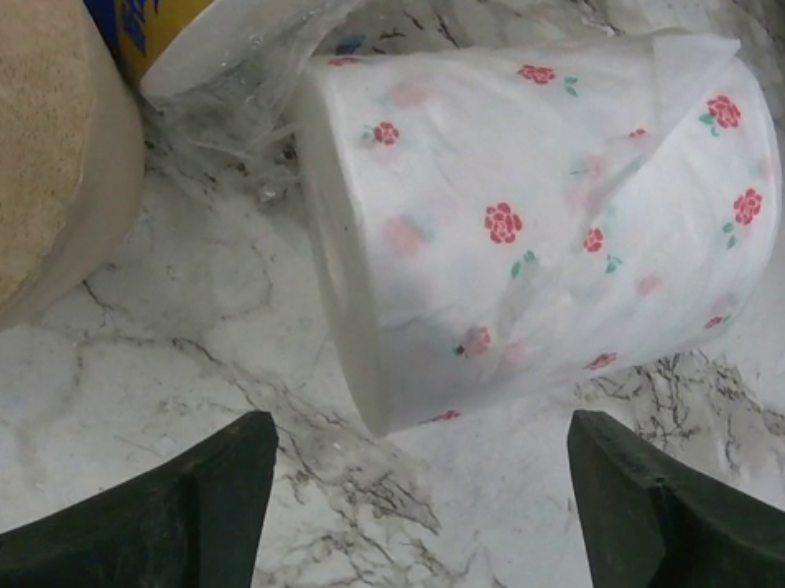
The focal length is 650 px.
Operator: how far left-right is the tan-brown paper towel roll at (32, 142) relative to the hand
(A) 6.7 cm to the left
(B) 6.7 cm to the right
Robot: A
Operator: Tell me how much farther the gripper must advance to line up with the tan-brown paper towel roll at (32, 142). (in cm)
Robot: 2.0 cm
